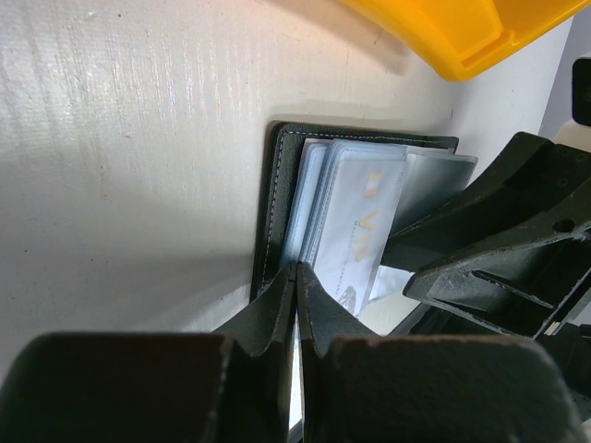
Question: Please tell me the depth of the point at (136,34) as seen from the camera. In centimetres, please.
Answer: Approx. 8.9 cm

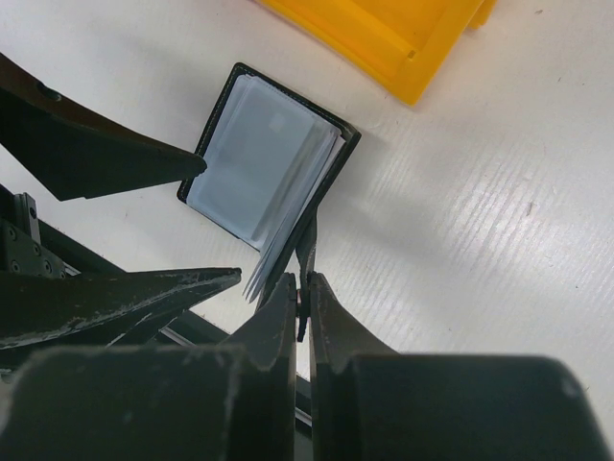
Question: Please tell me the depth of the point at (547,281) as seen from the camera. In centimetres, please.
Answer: Approx. 23.0 cm

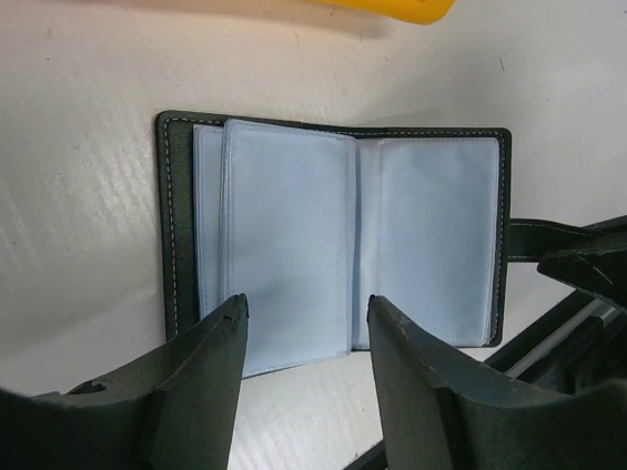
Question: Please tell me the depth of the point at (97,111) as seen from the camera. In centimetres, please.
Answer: Approx. 14.2 cm

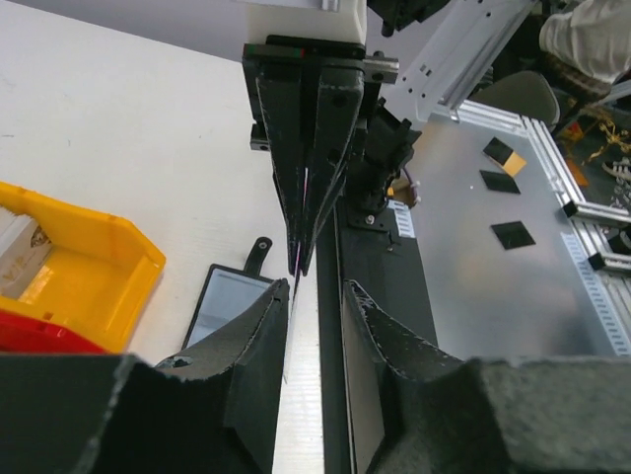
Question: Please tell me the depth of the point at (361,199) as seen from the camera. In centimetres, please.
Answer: Approx. 61.5 cm

